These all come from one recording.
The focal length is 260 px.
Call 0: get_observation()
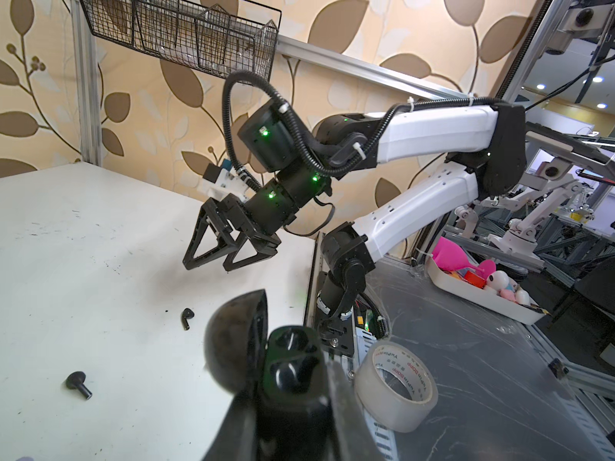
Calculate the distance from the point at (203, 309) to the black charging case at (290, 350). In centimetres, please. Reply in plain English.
36.2cm or so.
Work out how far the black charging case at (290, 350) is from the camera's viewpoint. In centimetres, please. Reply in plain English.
It's about 8.4cm away.
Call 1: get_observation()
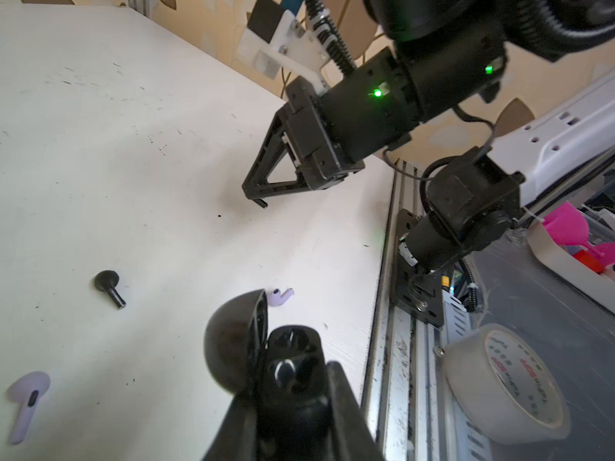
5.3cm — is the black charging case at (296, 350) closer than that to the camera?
no
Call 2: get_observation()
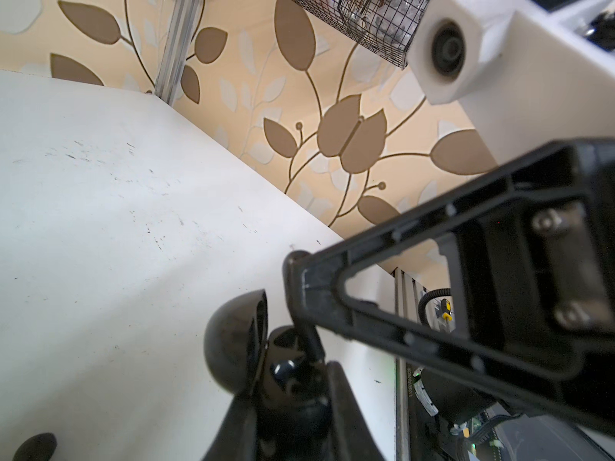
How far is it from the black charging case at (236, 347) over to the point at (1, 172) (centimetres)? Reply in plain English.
Looks like 34.3cm.
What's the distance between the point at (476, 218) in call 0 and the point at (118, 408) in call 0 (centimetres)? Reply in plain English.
About 125.3cm.
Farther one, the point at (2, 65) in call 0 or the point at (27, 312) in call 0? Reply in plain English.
The point at (2, 65) in call 0 is farther.
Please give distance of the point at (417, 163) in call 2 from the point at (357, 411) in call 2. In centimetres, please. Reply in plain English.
It comes to 55.4cm.
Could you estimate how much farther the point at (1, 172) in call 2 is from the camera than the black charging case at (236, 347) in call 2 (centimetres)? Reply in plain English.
Roughly 16.7cm.
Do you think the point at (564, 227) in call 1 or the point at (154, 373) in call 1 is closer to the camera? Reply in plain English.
The point at (154, 373) in call 1 is closer to the camera.
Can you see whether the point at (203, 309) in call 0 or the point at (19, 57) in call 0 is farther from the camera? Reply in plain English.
The point at (19, 57) in call 0, I'd say.
